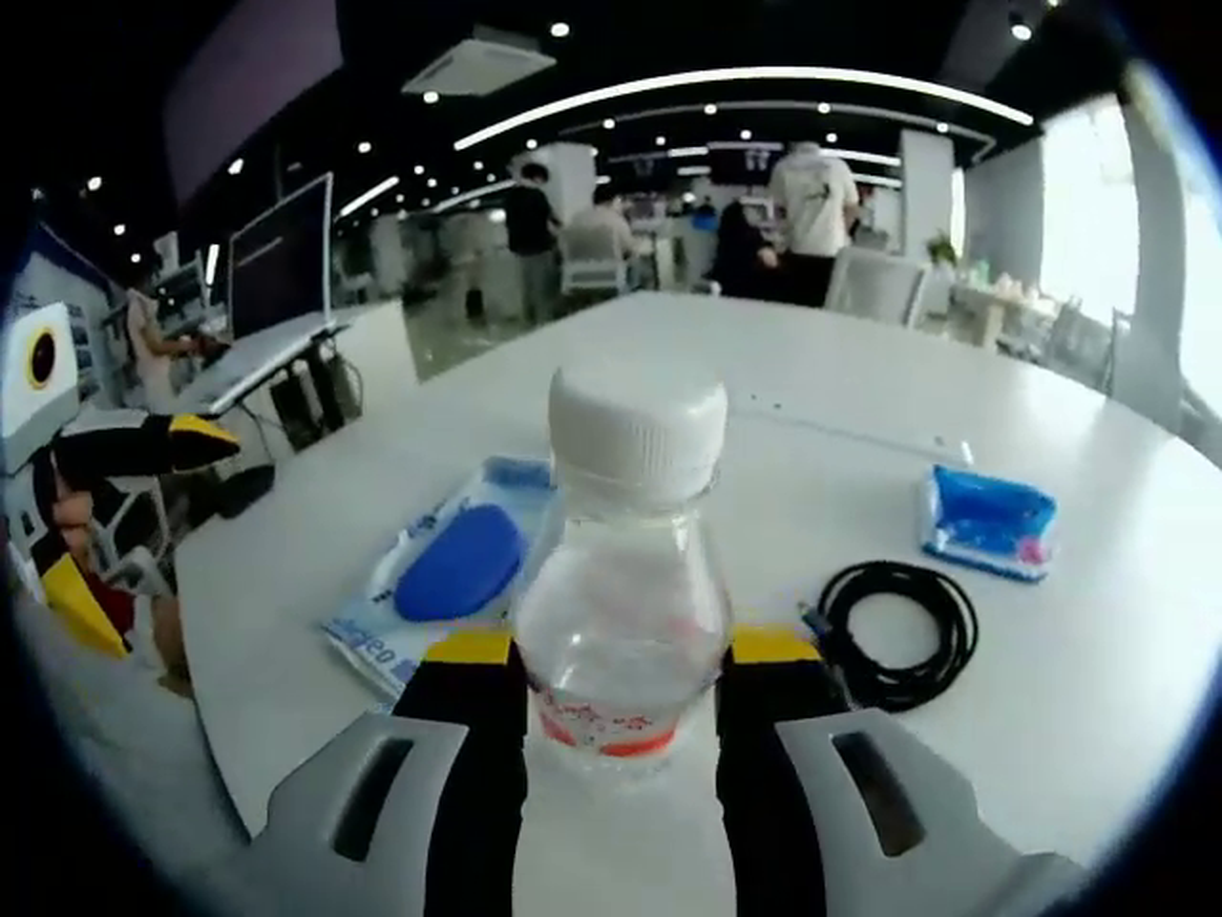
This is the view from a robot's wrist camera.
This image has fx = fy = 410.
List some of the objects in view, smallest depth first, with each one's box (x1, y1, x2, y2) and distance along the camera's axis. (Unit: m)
black coiled cable: [804, 562, 978, 713]; 0.150 m
blue white plastic packet: [321, 457, 559, 701]; 0.178 m
blue tissue pack: [319, 455, 563, 701]; 0.247 m
blue oval object: [393, 504, 525, 623]; 0.253 m
white chair: [825, 246, 930, 329]; 1.194 m
white chair: [559, 225, 630, 294]; 2.715 m

